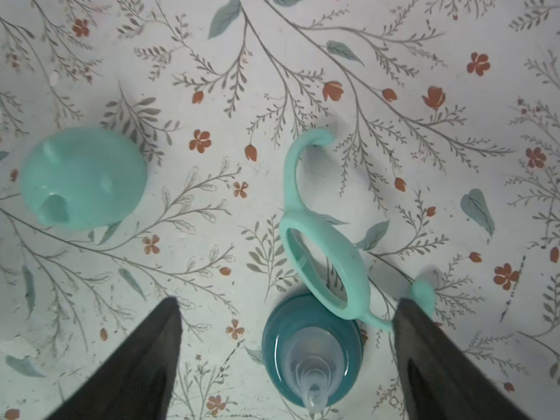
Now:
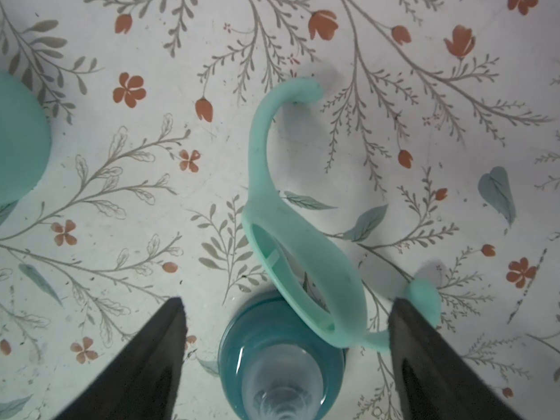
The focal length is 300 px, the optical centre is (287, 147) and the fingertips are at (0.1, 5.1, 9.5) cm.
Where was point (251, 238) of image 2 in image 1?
[286, 245]
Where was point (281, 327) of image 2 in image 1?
[309, 315]
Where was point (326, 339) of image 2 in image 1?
[344, 317]
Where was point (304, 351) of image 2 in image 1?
[328, 332]
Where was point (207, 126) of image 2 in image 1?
[253, 164]
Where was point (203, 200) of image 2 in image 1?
[250, 219]
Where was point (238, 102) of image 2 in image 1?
[275, 147]
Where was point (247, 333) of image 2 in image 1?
[283, 321]
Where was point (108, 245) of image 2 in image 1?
[181, 254]
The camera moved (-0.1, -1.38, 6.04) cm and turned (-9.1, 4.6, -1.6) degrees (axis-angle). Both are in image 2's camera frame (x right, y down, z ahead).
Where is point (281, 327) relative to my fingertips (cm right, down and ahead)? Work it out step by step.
In image 1: (309, 315)
Lens distortion: small
Corrected for the turn = (309, 315) rotated by (9.1, -4.6, 1.6) degrees = (280, 257)
Disparity in y = 257 - 327 = -70 px
Pixels from centre = 257 - 147 = 110 px
Depth = (focal length * move down - pixels from centre * move ahead) / disparity = (300 * (-1.38) - 110 * 6.04) / (-70) = (-414 - 664.4) / (-70) = -1078.4 / (-70) = 15.4 cm
Right of the camera ≈ -0.3 cm
Down from the camera ≈ 8.6 cm
Offset = (right, down, depth) - fingertips = (-0.3, 8.6, 15.4) - (0.1, 5.1, 9.5) = (-0.4, 3.5, 5.9) cm
Would closing now pinch that exact spot? no
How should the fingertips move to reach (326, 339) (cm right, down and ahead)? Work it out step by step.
In image 1: (344, 317)
Lens distortion: small
Corrected for the turn = (344, 317) rotated by (9.1, -4.6, 1.6) degrees = (312, 258)
Disparity in y = 258 - 339 = -81 px
Pixels from centre = 258 - 147 = 111 px
Depth = (focal length * move down - pixels from centre * move ahead) / disparity = (300 * (-1.38) - 111 * 6.04) / (-81) = (-414 - 670.44) / (-81) = -1084.44 / (-81) = 13.4 cm
Right of the camera ≈ 1.7 cm
Down from the camera ≈ 8.1 cm
Offset = (right, down, depth) - fingertips = (1.7, 8.1, 13.4) - (0.1, 5.1, 9.5) = (1.6, 3.0, 3.9) cm
Would closing now pinch that exact spot? no
